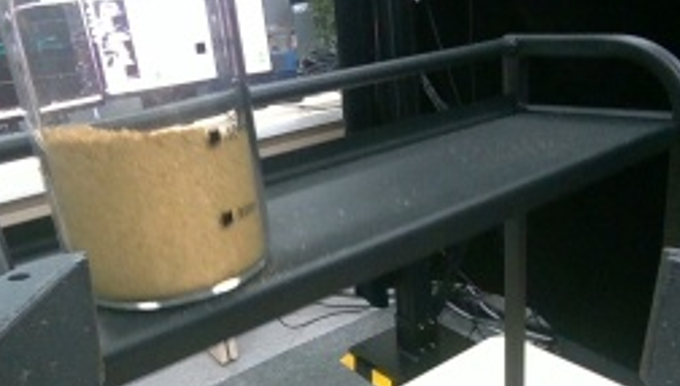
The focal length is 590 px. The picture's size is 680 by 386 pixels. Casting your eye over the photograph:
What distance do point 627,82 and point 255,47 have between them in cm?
116.4

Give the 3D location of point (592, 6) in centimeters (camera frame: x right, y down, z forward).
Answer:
(51.0, -37.6, 122.1)

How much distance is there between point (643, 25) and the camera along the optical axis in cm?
115.2

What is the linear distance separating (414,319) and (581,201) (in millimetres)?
512

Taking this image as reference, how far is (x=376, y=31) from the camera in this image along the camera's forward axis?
1.519 m

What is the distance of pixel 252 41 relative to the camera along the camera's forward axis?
193.6cm

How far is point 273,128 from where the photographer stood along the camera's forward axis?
5.409 ft

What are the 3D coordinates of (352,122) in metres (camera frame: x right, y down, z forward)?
(0.031, -0.183, 1.565)

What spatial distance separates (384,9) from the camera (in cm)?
147.6

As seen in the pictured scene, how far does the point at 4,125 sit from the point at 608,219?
1.598 meters

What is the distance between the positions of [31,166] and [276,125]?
2.086 feet

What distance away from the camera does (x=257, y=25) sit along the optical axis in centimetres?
194.2

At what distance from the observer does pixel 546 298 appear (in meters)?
1.458

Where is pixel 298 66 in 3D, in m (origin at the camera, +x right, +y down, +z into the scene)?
(-0.152, -0.454, 2.138)

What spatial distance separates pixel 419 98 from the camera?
1.534m

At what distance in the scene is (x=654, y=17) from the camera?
1135 mm

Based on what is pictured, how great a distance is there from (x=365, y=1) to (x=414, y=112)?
301 millimetres
